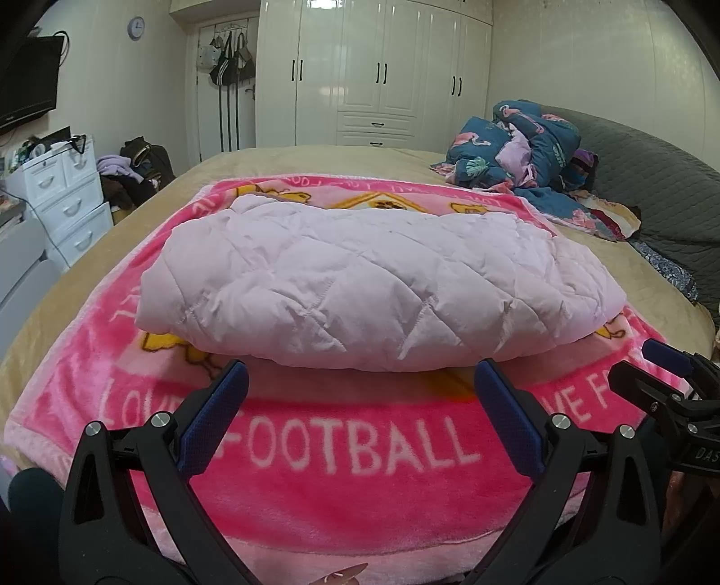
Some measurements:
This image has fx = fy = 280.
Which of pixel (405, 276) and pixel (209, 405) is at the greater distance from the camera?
pixel (405, 276)
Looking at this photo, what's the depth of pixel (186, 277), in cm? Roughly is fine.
20
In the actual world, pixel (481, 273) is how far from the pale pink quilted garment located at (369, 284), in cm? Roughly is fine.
12
